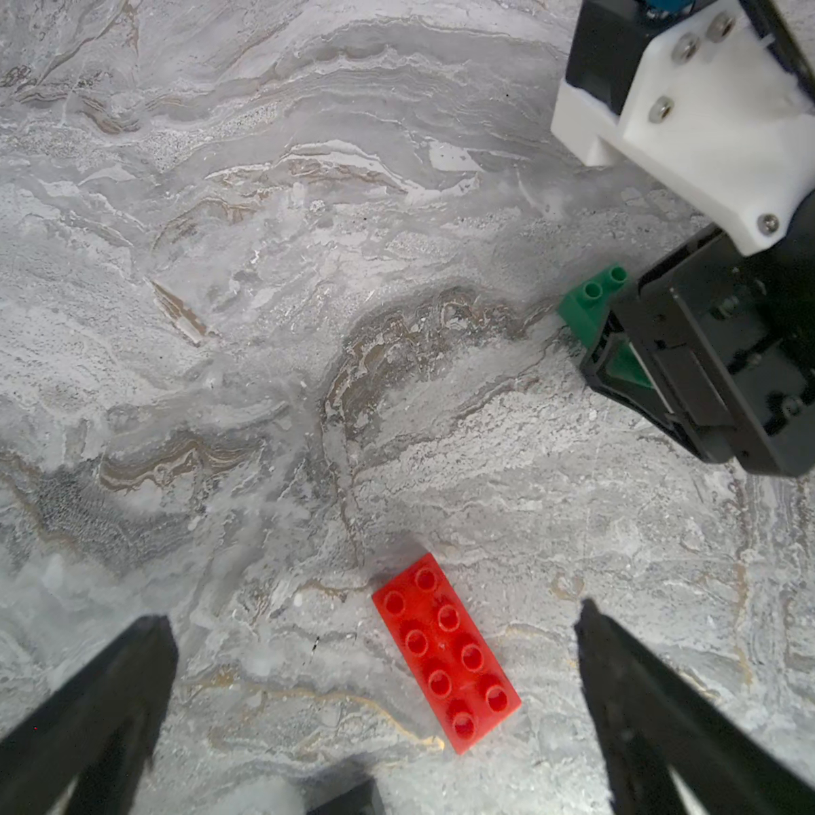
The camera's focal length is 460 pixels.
<question>In gripper-forward terms, how far away is the red lego brick @ (446, 652) from the tips? No need to be exact.</question>
<answer>6 cm</answer>
<question>To center the gripper on the red lego brick @ (446, 652), go left or right?</question>
<answer>right</answer>
<question>In the camera on the hand, the red lego brick @ (446, 652) is how much up or down from the gripper center line? No need to be exact.</question>
<answer>down: 9 cm</answer>
